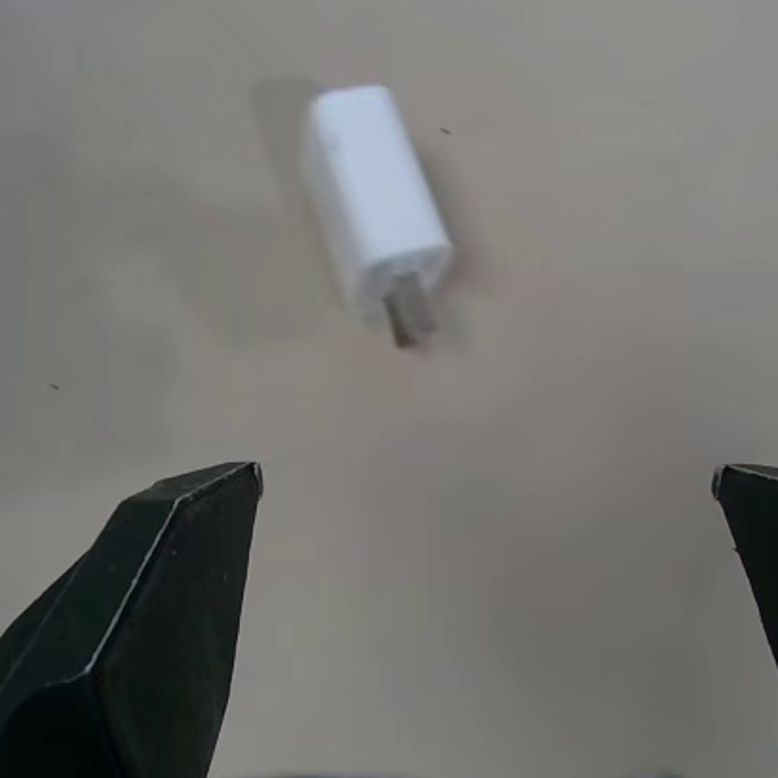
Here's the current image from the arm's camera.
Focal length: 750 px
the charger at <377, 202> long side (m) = 0.06
